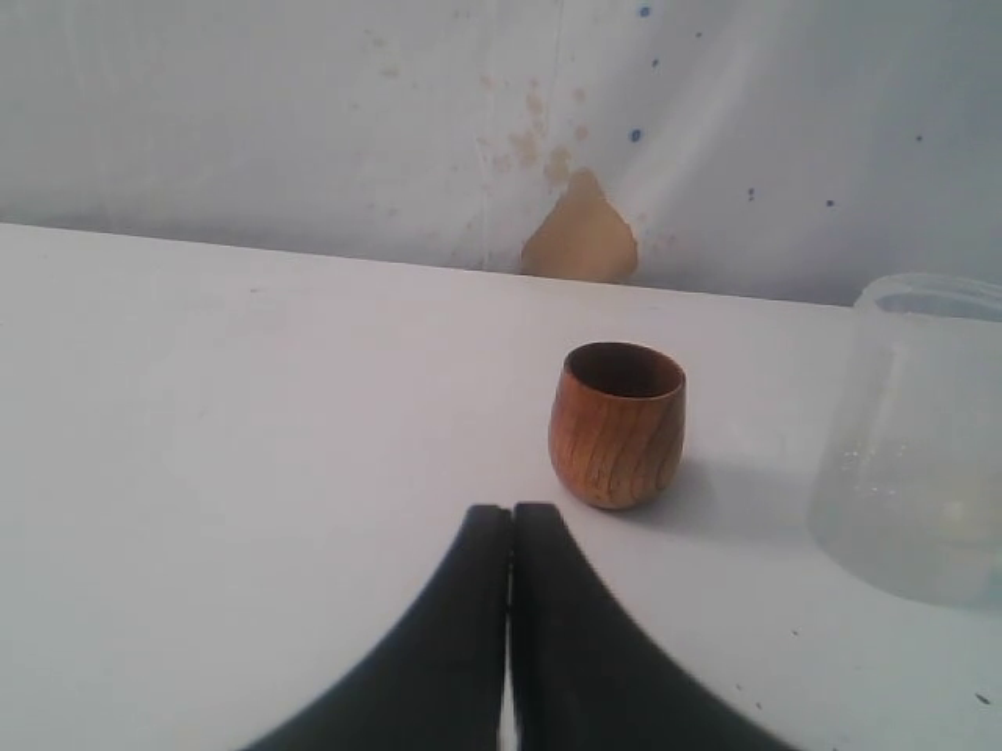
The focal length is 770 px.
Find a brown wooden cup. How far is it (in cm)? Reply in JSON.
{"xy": [617, 421], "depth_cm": 38.9}
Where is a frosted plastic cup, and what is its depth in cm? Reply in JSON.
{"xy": [905, 507], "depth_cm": 37.2}
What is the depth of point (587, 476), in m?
0.41
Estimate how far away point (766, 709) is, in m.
0.33
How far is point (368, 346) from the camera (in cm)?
59.5
